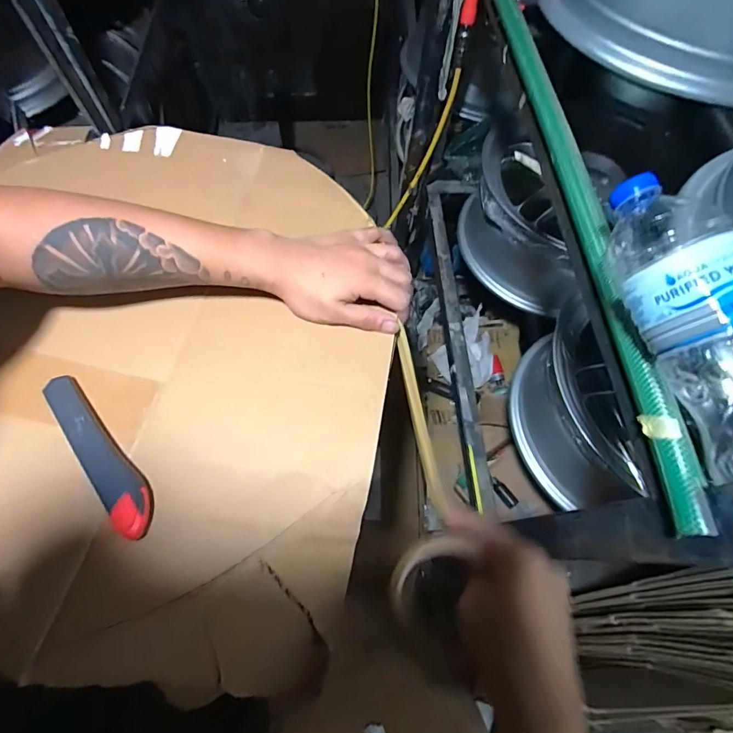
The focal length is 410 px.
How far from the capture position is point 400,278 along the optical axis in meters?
0.403

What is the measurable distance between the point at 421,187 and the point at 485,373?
1.920ft

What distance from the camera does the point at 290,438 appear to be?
35.9cm

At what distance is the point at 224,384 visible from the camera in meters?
0.381

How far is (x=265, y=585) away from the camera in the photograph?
0.309 m

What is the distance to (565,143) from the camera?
425 mm

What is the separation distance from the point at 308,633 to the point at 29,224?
0.380 meters

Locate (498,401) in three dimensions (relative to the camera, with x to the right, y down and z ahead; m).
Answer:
(0.371, 0.095, 1.166)

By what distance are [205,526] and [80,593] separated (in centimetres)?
8.9

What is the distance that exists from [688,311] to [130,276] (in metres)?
0.416

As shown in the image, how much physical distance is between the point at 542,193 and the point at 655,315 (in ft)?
2.306

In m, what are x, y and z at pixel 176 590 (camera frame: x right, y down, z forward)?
(-0.134, 0.157, 0.294)

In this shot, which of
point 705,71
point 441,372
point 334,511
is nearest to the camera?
point 334,511

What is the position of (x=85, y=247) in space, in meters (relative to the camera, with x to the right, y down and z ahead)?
(-0.224, -0.095, 0.320)

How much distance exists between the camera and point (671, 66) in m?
0.496

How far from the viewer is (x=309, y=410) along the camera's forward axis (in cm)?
37.2

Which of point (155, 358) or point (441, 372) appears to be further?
point (441, 372)

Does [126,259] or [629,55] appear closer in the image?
[126,259]

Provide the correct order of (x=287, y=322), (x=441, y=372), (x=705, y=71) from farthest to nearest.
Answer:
(x=441, y=372), (x=705, y=71), (x=287, y=322)

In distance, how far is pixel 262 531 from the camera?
317 mm

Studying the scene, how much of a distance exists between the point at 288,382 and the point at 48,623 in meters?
0.237

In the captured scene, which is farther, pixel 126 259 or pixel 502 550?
pixel 126 259

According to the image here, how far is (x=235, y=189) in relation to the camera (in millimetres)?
491
